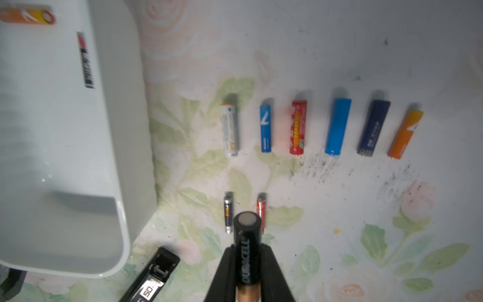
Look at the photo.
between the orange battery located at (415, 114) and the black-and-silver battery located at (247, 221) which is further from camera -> The orange battery
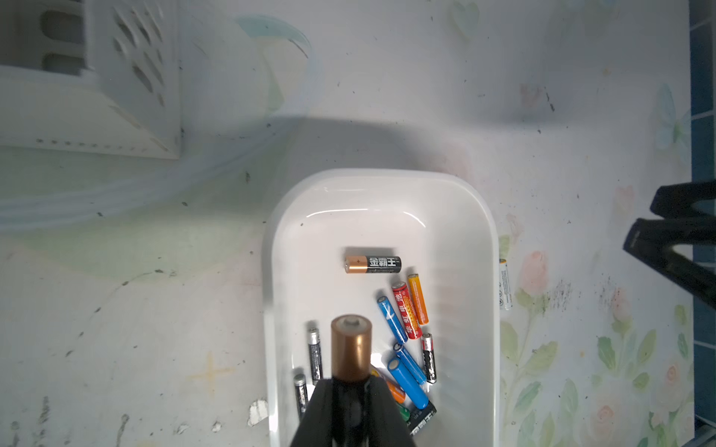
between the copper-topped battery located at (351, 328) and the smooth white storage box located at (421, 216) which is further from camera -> The smooth white storage box
